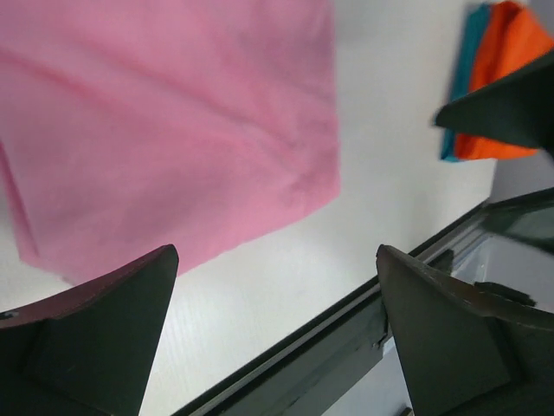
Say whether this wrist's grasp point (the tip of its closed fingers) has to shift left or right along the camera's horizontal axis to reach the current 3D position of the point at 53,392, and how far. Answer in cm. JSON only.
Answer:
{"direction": "left", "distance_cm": 4.4}

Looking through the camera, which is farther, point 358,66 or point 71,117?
point 358,66

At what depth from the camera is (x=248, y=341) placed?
0.331m

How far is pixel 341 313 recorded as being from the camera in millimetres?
429

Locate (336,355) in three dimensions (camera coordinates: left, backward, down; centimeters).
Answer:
(-8.2, -43.9, 17.8)

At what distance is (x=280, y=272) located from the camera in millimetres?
329

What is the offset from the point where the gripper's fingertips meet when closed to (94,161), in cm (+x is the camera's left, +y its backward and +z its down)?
(10.4, -5.0, -5.1)

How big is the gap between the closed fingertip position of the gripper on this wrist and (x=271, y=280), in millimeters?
180

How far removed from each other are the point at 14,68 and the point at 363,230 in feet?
1.131

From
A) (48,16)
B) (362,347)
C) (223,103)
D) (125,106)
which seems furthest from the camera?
(362,347)

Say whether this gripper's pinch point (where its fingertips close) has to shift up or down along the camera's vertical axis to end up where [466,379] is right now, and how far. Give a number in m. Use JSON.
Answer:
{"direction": "down", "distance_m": 0.020}

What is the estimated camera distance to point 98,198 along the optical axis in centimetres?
20.7

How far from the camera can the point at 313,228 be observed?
0.342 m

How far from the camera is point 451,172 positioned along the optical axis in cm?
51.6

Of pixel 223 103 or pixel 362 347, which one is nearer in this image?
pixel 223 103

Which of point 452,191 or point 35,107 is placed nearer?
point 35,107

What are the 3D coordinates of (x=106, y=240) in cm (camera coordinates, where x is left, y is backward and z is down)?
(10.7, -21.7, 1.4)

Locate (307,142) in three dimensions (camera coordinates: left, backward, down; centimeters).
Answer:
(-3.1, -30.3, -6.9)

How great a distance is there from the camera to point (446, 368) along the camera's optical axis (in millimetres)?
87

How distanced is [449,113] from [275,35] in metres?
0.138

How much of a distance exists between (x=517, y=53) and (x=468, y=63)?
5.3 cm

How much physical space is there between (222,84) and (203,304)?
0.173 metres

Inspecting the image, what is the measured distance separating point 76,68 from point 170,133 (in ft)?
0.206

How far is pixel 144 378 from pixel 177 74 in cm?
17.8

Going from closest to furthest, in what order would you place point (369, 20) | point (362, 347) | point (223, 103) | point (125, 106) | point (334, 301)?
1. point (125, 106)
2. point (223, 103)
3. point (369, 20)
4. point (334, 301)
5. point (362, 347)

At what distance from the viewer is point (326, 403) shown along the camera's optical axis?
0.459 metres

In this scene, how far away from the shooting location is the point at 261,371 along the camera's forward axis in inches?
14.05
